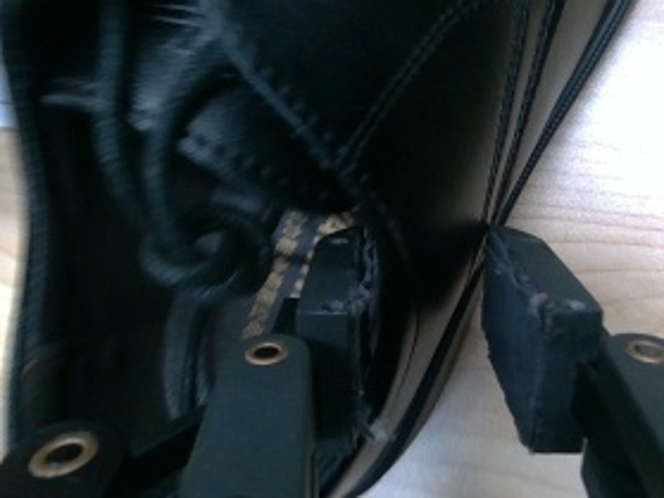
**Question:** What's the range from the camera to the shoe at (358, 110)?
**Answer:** It's 0.059 m away.

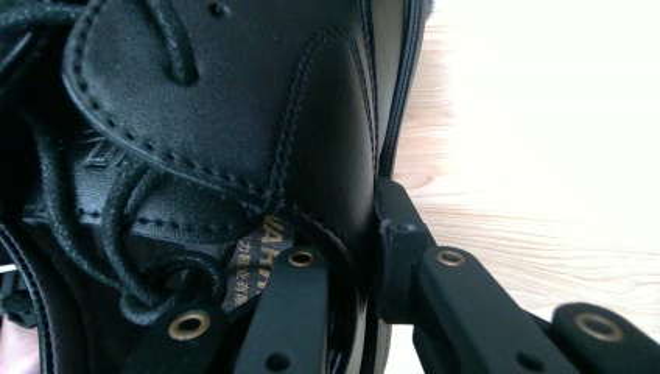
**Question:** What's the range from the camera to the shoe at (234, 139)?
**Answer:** It's 0.066 m away.

